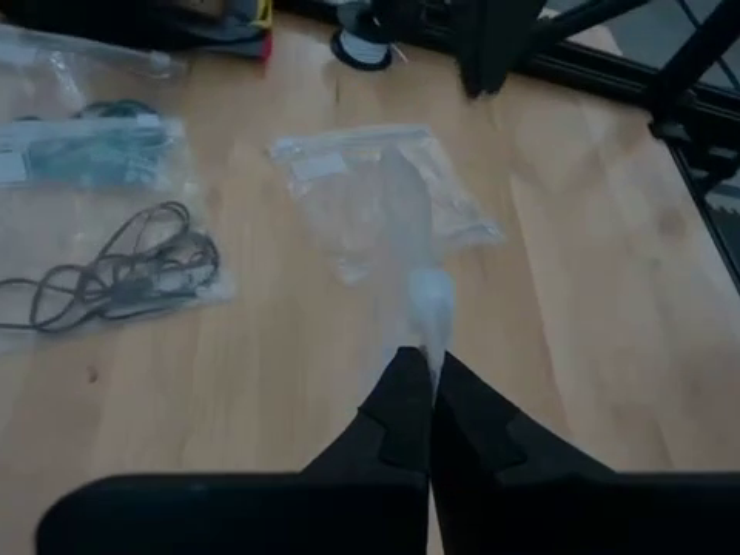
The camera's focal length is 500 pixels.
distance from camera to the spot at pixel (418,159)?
About 0.461 m.
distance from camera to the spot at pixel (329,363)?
About 0.329 m.
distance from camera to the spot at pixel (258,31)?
About 0.460 m.
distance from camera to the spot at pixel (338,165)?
About 0.427 m.
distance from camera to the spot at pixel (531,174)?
About 0.496 m.
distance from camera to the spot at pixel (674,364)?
About 0.414 m.
